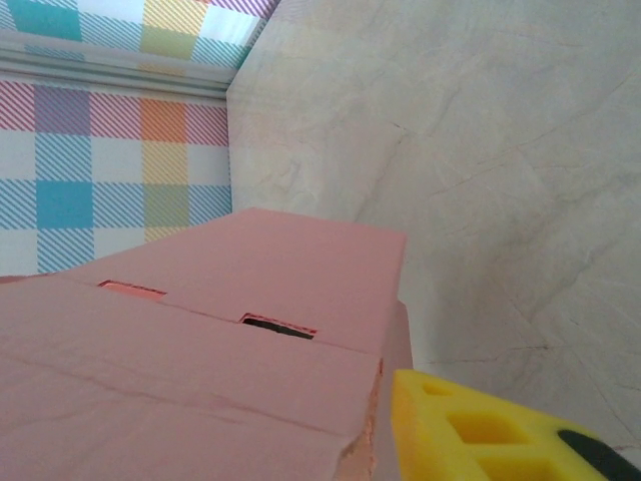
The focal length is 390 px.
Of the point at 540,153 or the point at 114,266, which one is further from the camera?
the point at 540,153

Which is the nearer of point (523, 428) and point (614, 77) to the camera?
point (523, 428)

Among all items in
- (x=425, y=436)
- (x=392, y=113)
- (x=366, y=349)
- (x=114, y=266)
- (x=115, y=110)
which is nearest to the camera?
(x=425, y=436)

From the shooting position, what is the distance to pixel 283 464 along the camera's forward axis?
0.192 ft

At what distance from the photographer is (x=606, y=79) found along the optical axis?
0.622ft

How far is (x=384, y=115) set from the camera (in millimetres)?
345

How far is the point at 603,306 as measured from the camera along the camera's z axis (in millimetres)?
194

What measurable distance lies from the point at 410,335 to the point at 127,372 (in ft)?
0.904

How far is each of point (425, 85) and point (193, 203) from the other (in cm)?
61.4

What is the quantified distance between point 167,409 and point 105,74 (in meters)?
0.836

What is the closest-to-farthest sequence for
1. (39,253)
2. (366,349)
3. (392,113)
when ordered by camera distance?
1. (366,349)
2. (392,113)
3. (39,253)

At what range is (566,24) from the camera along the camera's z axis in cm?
20.6

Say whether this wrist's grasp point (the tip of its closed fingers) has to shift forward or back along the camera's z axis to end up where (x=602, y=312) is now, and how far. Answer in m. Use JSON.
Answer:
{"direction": "forward", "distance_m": 0.101}

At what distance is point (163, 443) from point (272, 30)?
608 mm

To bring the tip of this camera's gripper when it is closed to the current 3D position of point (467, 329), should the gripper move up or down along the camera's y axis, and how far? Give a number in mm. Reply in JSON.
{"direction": "down", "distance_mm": 25}

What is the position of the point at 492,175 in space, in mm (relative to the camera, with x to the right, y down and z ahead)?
(112, -42, 249)

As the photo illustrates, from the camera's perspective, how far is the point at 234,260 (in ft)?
0.480

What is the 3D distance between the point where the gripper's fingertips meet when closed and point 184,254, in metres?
0.079

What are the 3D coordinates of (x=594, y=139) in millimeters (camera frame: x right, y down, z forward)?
(139, -51, 195)

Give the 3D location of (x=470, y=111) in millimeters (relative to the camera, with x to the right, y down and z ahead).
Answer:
(103, -87, 262)

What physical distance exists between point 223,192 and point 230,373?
2.605 feet

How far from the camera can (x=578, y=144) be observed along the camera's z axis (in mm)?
202

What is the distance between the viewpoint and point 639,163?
17.9 centimetres

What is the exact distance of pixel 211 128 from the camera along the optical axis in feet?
2.767

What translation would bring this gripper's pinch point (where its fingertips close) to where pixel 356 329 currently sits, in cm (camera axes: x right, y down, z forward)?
(0.9, -1.2, 1.2)

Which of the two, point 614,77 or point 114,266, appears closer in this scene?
point 114,266

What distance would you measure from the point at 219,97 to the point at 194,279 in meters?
0.799
